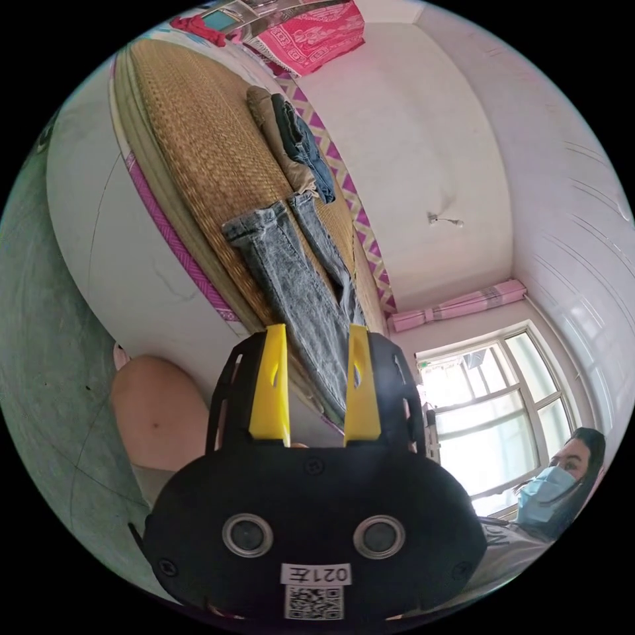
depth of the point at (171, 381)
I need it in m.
Approximately 0.417m
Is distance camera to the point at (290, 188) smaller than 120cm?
Yep
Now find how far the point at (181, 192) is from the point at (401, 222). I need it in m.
Approximately 3.339m
